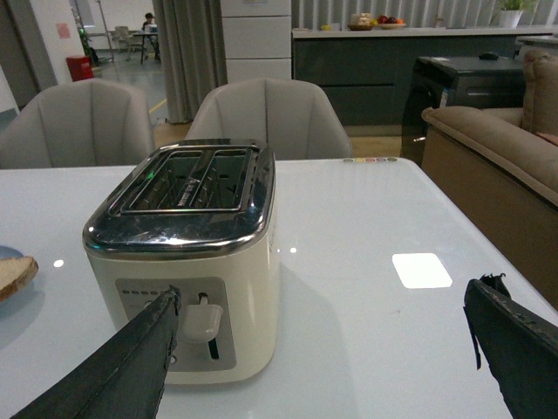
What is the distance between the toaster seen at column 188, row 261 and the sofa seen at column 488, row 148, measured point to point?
50.7 inches.
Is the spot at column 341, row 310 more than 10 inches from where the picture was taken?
Yes.
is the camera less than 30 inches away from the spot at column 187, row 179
Yes.
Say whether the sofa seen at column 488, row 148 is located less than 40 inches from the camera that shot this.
No.
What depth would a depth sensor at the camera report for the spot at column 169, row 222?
10.6 inches.
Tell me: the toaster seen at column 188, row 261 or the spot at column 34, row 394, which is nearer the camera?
The toaster seen at column 188, row 261.
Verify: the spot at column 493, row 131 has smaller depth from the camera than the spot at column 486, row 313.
No.
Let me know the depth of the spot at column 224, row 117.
39.3 inches.
